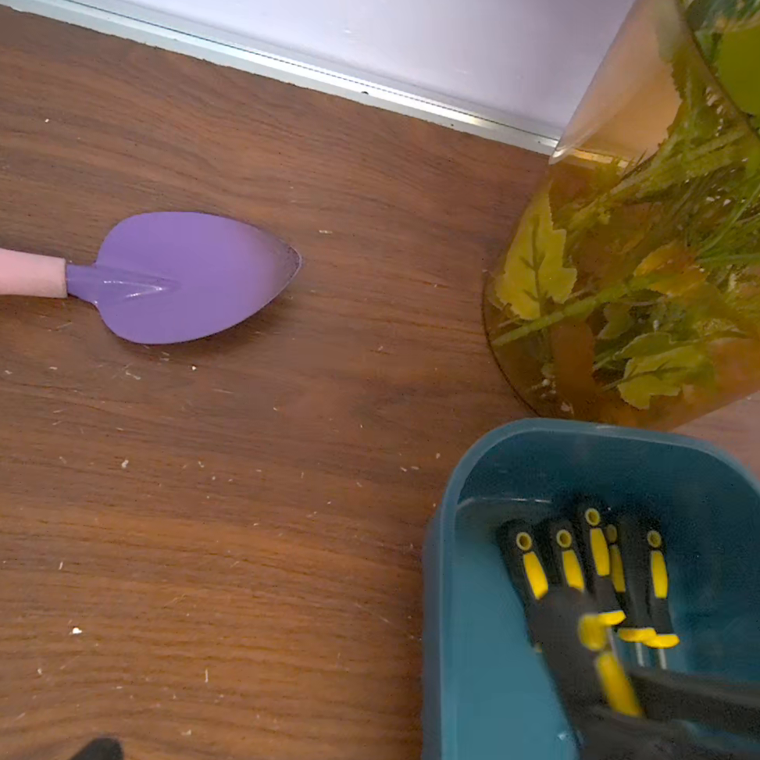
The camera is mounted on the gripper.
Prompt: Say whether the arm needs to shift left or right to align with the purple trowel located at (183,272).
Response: Should be left.

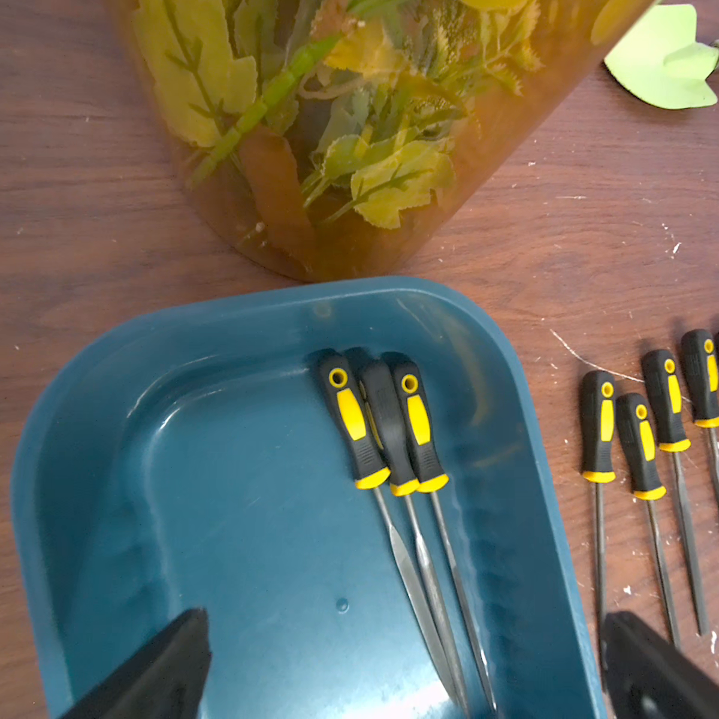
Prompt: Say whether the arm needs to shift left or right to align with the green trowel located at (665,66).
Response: Should be right.

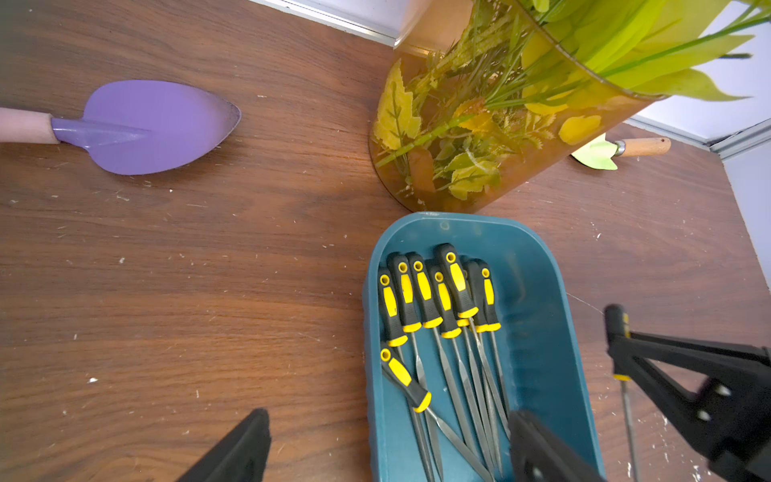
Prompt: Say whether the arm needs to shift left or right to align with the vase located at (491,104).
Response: Should be right.

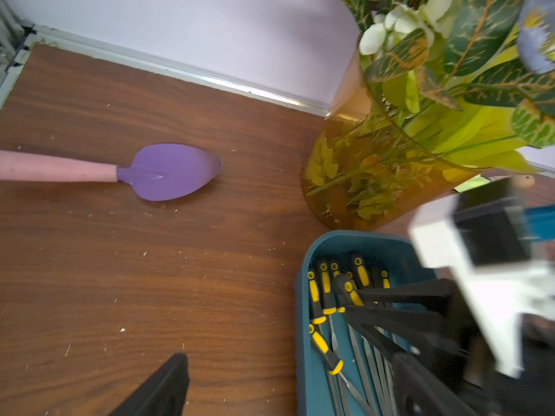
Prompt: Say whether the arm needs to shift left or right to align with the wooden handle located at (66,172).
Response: Should be left.

